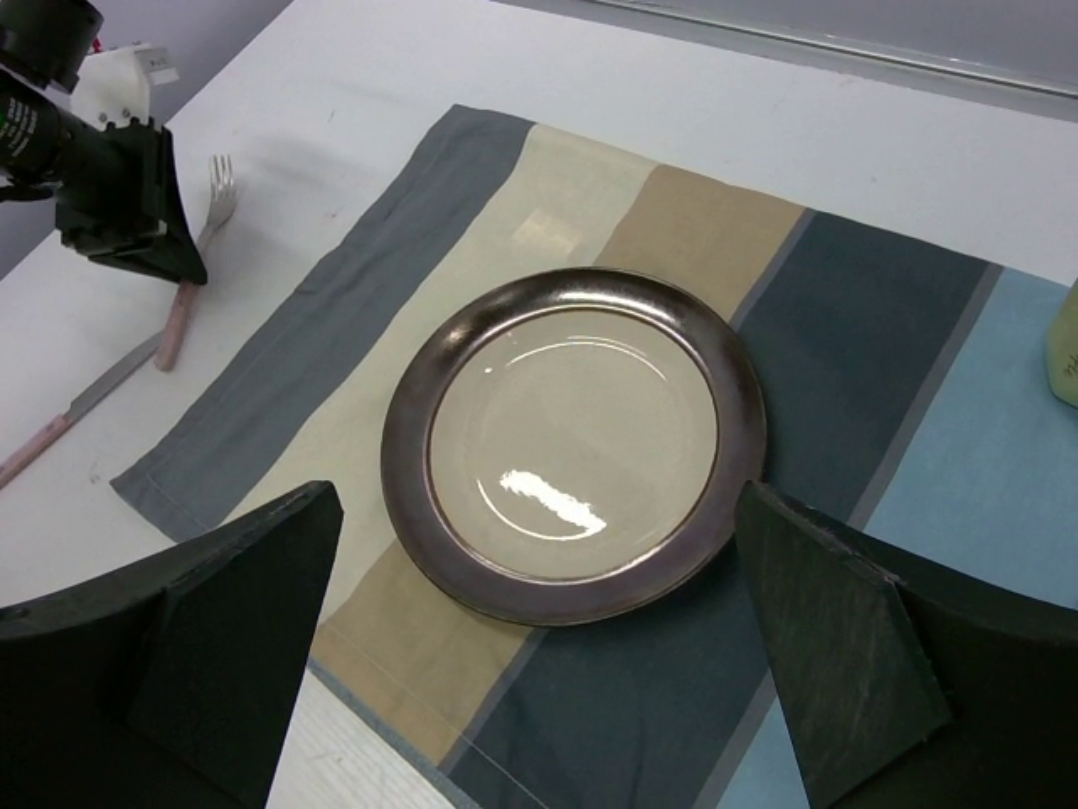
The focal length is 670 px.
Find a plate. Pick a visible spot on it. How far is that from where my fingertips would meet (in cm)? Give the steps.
Where the fingertips would meet: at (533, 495), depth ~ 14.9 cm
Plate: at (575, 439), depth ~ 39.4 cm
Forward = object depth - fingertip depth = 39.4 - 14.9 = 24.5 cm
Right of the fingertips ~ 2.5 cm
Down from the fingertips ~ 0.1 cm
Distance = sqrt(forward**2 + right**2 + down**2) = sqrt(24.5**2 + 2.5**2 + 0.1**2) = 24.6 cm
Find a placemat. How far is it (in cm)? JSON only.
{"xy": [922, 430], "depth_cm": 35.5}
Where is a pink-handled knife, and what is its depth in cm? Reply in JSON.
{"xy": [91, 396], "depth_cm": 52.2}
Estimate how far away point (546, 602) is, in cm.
34.2
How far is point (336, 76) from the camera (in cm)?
65.5
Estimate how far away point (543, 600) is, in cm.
34.3
